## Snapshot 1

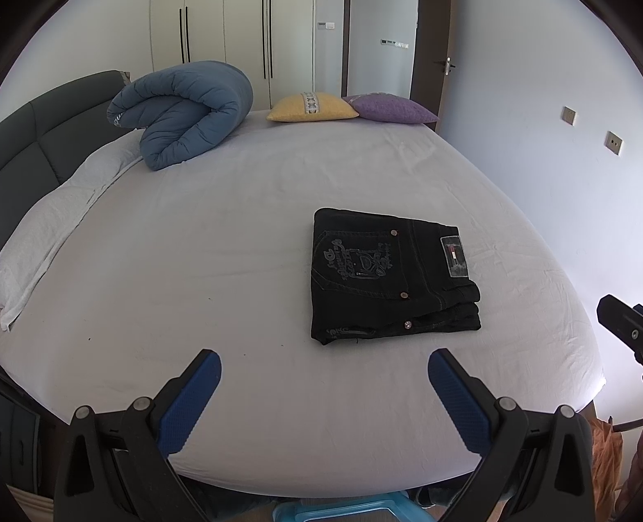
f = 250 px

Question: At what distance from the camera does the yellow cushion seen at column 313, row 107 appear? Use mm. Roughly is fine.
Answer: 1051

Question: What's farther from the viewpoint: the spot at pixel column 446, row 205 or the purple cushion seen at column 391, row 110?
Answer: purple cushion seen at column 391, row 110

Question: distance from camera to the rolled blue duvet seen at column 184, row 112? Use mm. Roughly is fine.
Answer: 787

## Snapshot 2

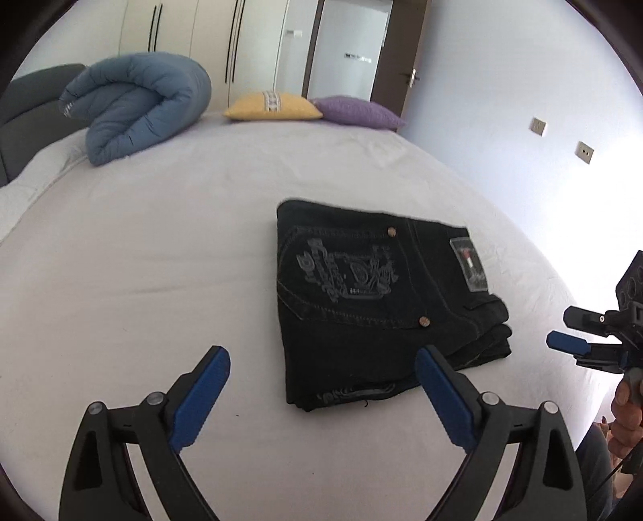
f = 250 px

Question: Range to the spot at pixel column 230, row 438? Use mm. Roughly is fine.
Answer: 146

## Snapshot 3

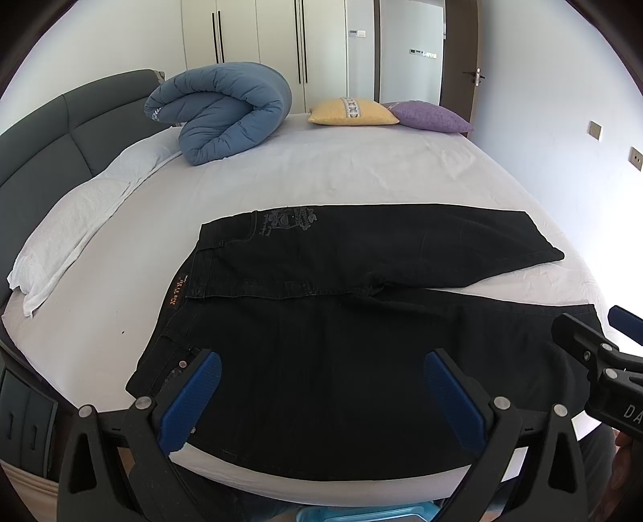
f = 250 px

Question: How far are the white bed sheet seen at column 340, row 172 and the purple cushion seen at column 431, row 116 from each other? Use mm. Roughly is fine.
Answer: 818

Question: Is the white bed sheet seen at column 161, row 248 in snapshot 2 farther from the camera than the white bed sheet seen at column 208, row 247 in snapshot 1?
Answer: No

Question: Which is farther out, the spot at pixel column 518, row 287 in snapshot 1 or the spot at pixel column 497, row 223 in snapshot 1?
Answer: spot at pixel column 497, row 223 in snapshot 1

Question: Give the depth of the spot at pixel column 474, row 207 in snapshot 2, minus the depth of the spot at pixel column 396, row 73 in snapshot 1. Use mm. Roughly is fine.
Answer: -2357

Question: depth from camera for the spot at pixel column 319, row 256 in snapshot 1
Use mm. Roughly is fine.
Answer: 380

